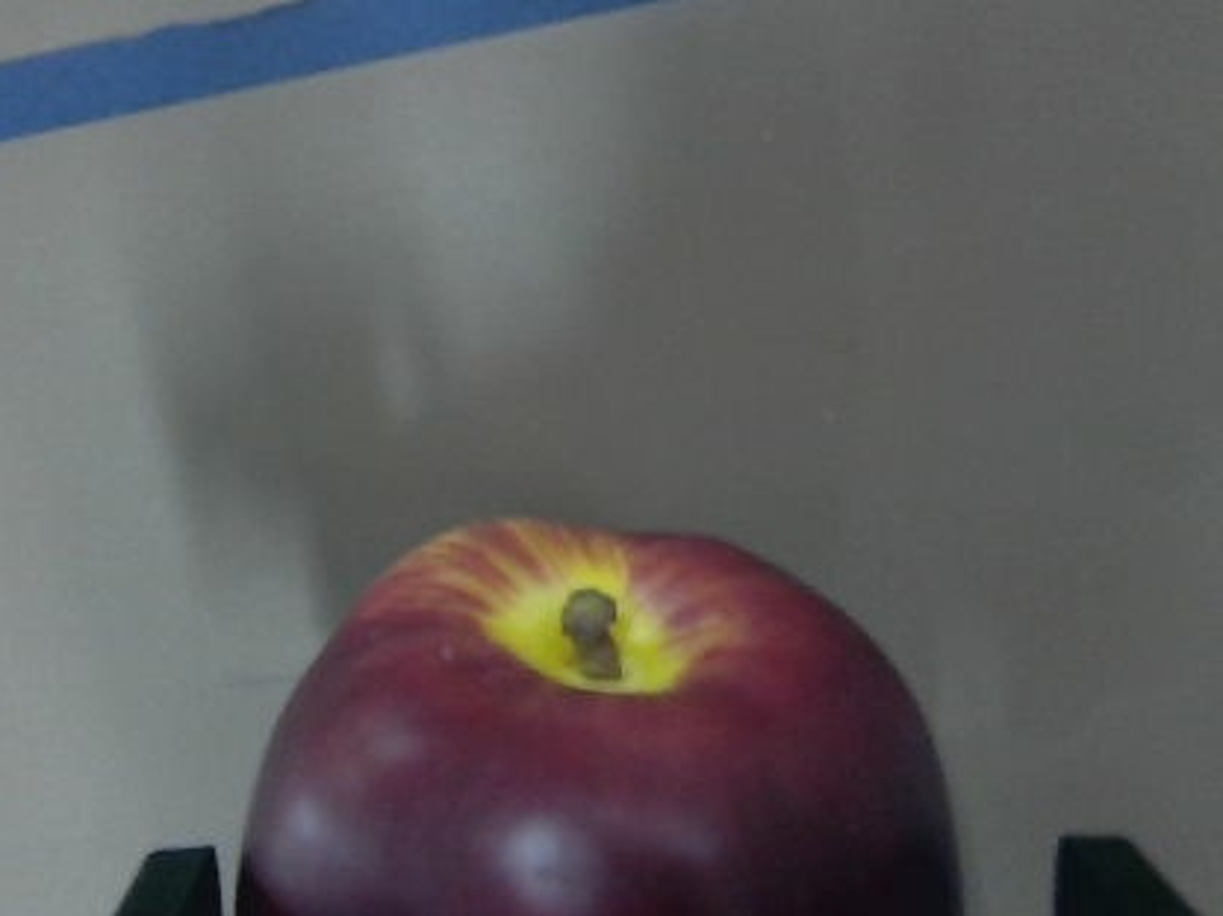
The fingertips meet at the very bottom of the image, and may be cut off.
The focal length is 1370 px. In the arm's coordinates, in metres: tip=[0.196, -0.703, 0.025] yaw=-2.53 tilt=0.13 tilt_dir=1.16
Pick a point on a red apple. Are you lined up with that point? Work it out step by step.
Red apple: at (596, 820)
Spot straight below the gripper: (629, 872)
Error right in the image ~ -0.001 m
Error up in the image ~ 0.023 m
Image right, in the arm's axes = (cos(yaw), sin(yaw)) = (cos(-2.53), sin(-2.53)) = (-0.819, -0.574)
Image up, in the arm's axes = (-sin(yaw), cos(yaw)) = (0.574, -0.819)
Move = error right * image right + error up * image up = -0.001 * (-0.819, -0.574) + 0.023 * (0.574, -0.819) = (0.014, -0.018) m
Target = tip + move = (0.196, -0.703) + (0.014, -0.018) = (0.210, -0.721) m
Distance to move = sqrt(0.014**2 + (-0.018)**2) = 0.023 m
Lined up (within 0.02 m)? 0.023 >= 0.02, so no
